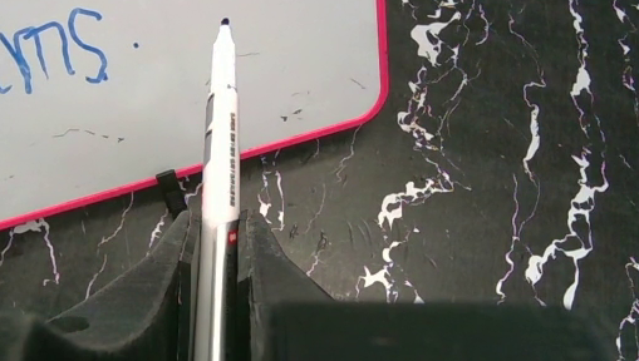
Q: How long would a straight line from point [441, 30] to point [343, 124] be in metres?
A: 0.138 meters
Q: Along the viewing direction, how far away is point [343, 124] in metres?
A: 0.384 meters
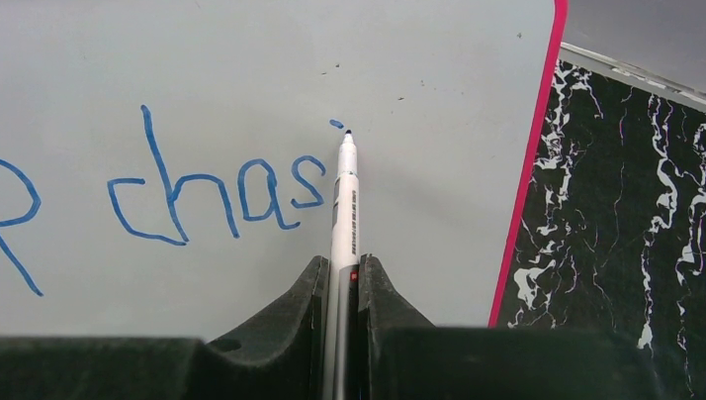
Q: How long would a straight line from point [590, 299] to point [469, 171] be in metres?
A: 0.263 meters
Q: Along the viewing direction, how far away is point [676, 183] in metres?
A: 0.459 meters
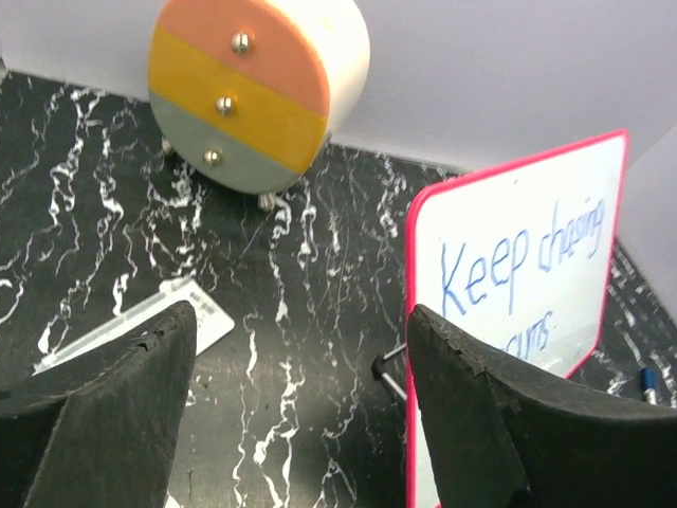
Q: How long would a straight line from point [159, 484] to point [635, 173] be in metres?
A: 1.093 meters
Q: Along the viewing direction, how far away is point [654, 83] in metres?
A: 0.824 meters
